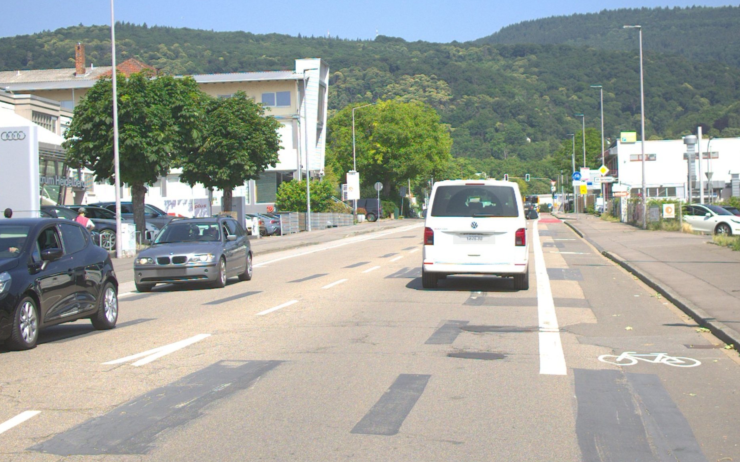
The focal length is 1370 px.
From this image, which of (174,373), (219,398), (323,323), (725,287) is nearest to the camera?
(219,398)

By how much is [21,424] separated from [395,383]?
3.47 metres

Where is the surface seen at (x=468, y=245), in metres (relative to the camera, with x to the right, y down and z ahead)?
(1.68, 0.24, 23.37)

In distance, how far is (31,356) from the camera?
47.3ft

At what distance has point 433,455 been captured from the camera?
8635 mm

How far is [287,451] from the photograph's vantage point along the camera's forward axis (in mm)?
8616

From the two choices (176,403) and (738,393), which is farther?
(738,393)

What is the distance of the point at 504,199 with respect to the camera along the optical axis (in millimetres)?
23360

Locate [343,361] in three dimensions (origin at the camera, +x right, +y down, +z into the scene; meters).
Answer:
(-0.26, 1.28, 13.51)

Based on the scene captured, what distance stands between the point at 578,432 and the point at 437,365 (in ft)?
12.2

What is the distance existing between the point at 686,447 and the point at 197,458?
3.25 m

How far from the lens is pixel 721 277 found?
81.7ft

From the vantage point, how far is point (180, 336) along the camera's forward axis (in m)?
16.1

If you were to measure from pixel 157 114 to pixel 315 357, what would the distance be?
3388 cm

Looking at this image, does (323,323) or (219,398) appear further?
(323,323)

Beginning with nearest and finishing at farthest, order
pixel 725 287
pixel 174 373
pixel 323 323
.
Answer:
pixel 174 373 → pixel 323 323 → pixel 725 287

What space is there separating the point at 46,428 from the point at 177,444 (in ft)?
3.75

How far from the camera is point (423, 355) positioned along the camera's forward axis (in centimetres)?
1416

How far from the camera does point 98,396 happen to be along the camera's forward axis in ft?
36.2

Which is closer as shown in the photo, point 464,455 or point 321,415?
point 464,455

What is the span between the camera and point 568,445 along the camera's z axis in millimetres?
8974

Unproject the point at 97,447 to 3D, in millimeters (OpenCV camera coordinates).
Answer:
(-1745, 1375, 8763)

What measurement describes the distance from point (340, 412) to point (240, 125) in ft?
168
